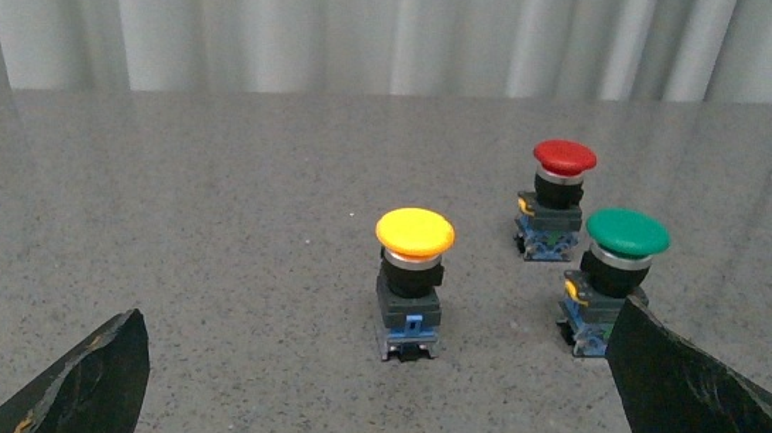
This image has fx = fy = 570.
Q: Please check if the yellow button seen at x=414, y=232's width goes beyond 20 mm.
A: Yes.
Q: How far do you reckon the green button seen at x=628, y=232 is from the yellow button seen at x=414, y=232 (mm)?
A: About 107 mm.
